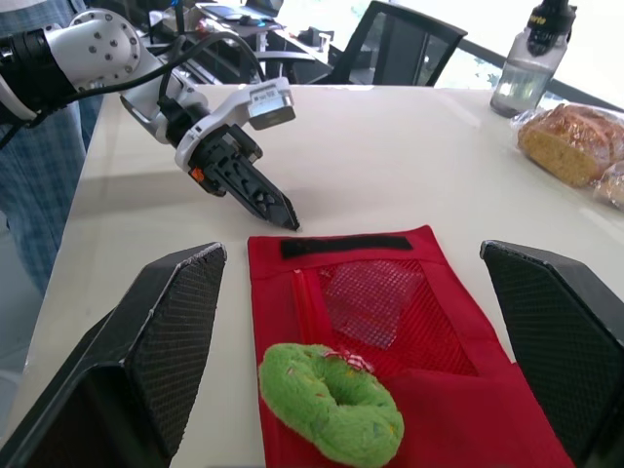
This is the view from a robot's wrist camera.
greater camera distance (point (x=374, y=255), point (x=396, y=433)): point (x=374, y=255)
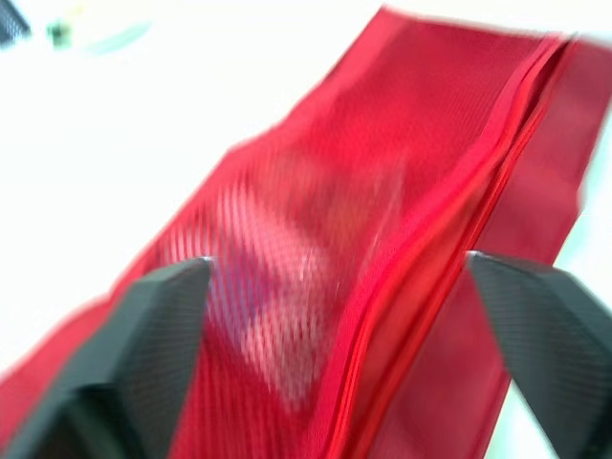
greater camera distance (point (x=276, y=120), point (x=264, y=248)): point (x=276, y=120)
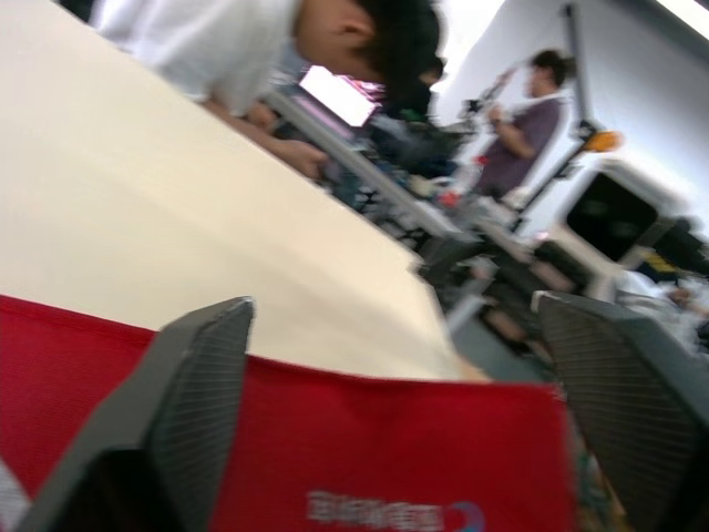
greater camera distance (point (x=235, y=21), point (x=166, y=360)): point (x=235, y=21)
